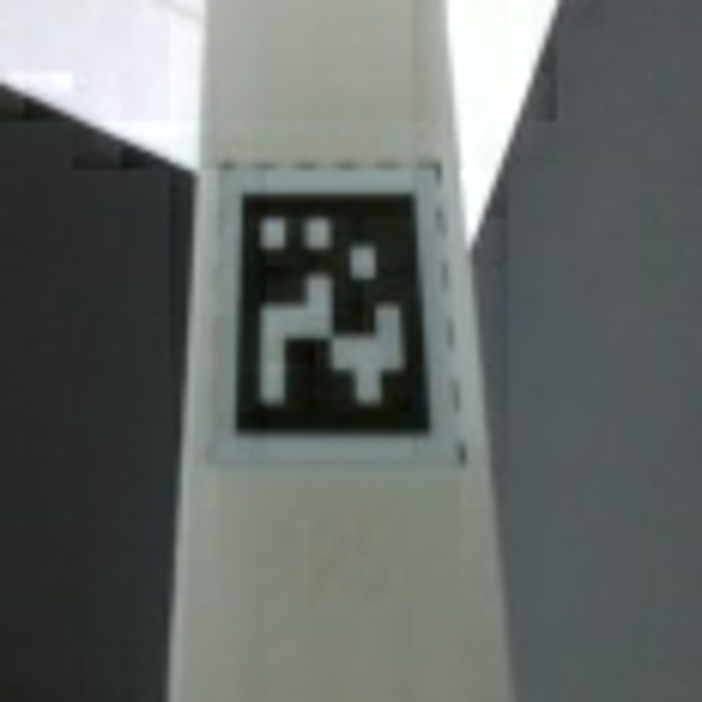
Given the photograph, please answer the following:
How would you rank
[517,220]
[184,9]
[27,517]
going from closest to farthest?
[184,9] → [517,220] → [27,517]

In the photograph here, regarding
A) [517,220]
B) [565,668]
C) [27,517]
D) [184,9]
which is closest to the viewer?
[184,9]

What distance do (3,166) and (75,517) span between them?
72mm

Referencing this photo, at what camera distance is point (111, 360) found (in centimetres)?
25.6

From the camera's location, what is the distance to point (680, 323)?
0.267m

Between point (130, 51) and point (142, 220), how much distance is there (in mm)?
55

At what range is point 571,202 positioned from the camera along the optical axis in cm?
24.9

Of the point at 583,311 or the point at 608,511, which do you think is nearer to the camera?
the point at 583,311

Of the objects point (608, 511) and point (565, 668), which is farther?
point (565, 668)

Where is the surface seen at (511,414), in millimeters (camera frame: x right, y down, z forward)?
(45, 10, 276)

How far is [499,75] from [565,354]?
0.082 meters

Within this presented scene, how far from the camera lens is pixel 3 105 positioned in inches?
8.81

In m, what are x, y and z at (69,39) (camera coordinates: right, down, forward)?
(-0.055, -0.035, 0.186)

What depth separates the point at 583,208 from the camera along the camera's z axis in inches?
9.82

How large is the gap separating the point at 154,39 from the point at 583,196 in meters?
0.116

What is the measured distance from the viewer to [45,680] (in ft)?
1.002

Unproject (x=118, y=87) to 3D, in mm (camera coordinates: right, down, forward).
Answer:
(-47, -30, 190)

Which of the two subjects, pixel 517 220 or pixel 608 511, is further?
pixel 608 511

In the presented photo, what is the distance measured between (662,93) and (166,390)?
13.4cm

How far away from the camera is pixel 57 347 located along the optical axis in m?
0.252

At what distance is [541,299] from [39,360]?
0.135 meters

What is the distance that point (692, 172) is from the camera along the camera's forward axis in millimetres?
248

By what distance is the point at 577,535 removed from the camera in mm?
297
